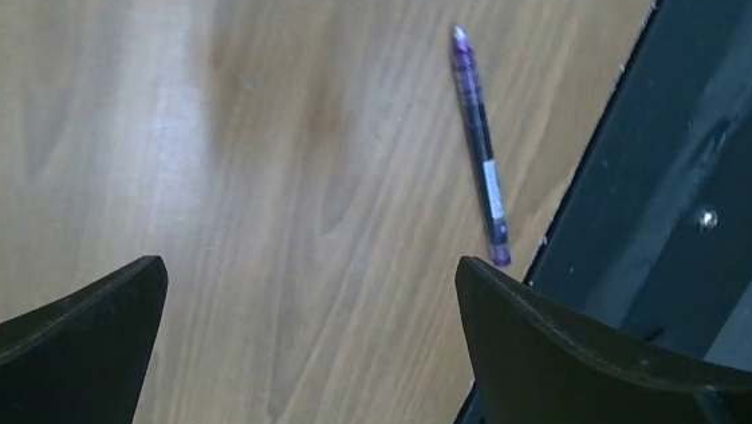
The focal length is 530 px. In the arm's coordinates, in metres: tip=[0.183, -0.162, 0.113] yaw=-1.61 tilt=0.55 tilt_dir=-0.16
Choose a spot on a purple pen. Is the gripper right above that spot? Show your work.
Purple pen: pixel (469, 94)
Spot straight below the gripper: (302, 171)
Error right in the picture: about 0.076 m
Error up in the picture: about 0.036 m
Picture right, in the arm's axes = (cos(yaw), sin(yaw)) = (cos(-1.61), sin(-1.61)) = (-0.039, -0.999)
Picture up, in the arm's axes = (-sin(yaw), cos(yaw)) = (0.999, -0.039)
Move = error right * picture right + error up * picture up = 0.076 * (-0.039, -0.999) + 0.036 * (0.999, -0.039) = (0.033, -0.077) m
New position = tip + move = (0.183, -0.162) + (0.033, -0.077) = (0.216, -0.239) m
Distance to move = sqrt(0.033^2 + (-0.077)^2) = 0.084 m
Lined up (within 0.02 m)? 0.084 >= 0.02, so no
